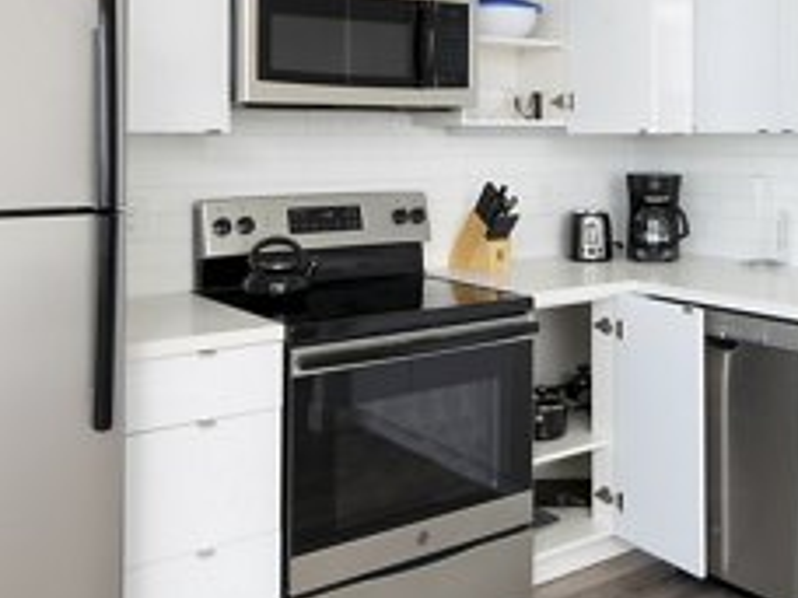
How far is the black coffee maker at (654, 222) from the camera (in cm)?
378.3
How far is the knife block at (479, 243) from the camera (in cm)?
347.3
